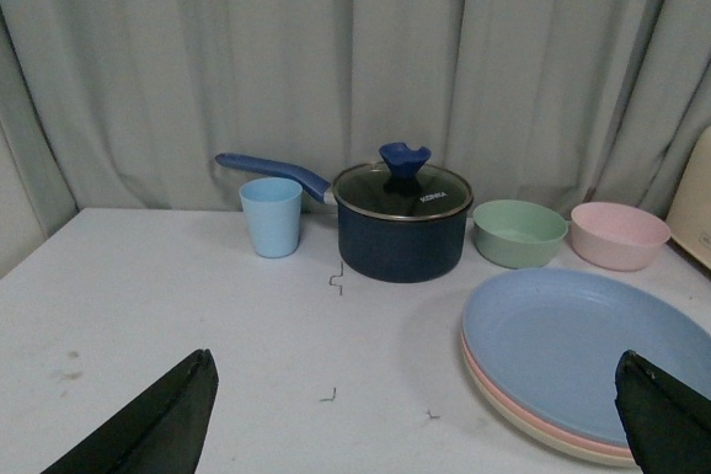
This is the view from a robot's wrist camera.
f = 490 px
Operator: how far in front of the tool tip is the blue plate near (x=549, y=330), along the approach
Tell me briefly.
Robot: The blue plate near (x=549, y=330) is 12.3 inches ahead.
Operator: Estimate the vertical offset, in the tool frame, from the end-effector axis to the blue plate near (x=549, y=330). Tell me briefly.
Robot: Go 9.8 inches down.
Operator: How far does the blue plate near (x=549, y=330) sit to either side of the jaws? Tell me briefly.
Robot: 7.1 inches to the right, roughly.
